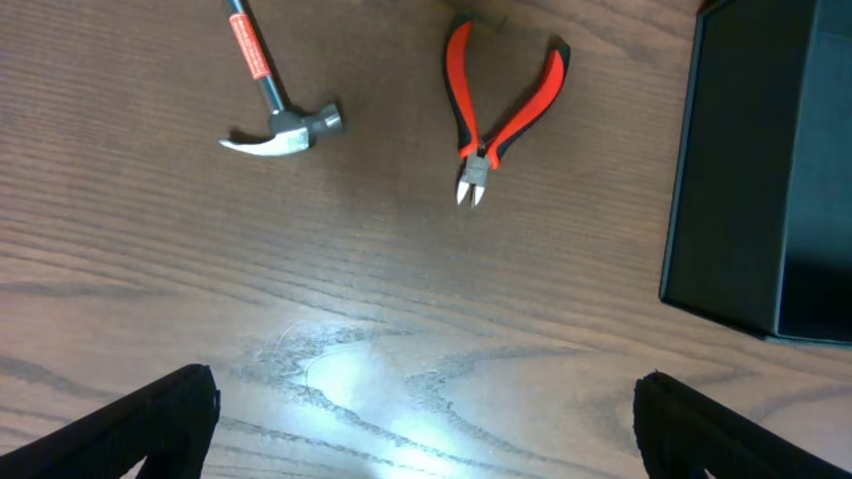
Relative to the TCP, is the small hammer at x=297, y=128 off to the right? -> nope
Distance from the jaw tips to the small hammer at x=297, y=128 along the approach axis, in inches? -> About 6.5 inches, forward only.
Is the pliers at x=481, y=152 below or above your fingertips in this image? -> In the image, the pliers at x=481, y=152 is above the fingertips.
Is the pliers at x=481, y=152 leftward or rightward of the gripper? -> Right for the pliers at x=481, y=152.
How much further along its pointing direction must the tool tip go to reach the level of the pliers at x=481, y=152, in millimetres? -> 175 millimetres more.
